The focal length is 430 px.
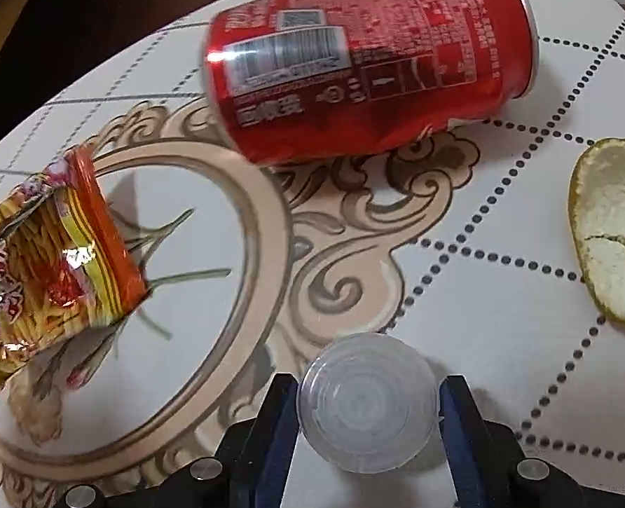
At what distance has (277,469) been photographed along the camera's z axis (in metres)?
0.083

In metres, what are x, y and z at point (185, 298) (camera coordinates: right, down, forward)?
(-0.051, 0.017, 0.167)

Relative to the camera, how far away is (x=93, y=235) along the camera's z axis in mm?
167

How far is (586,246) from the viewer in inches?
4.75

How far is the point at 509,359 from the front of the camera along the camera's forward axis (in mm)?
123

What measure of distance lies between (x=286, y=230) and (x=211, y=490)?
10.9cm

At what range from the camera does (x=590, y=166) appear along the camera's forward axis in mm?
114

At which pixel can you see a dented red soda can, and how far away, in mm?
(364, 59), 116 mm

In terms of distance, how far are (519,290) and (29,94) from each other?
1.559m

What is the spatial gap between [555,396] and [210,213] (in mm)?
147

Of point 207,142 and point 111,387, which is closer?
point 111,387

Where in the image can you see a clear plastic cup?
(368, 406)

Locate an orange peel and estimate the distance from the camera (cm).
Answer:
[623,242], 11.6 cm

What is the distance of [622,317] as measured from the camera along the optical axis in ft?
0.340

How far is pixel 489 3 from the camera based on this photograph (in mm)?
107

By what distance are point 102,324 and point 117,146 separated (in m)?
0.100

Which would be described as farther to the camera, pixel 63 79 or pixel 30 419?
pixel 63 79

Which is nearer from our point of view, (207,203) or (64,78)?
(207,203)

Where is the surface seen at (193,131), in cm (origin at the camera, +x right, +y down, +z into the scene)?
(-5.8, -5.9, 19.8)

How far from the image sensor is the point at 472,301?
0.437 feet
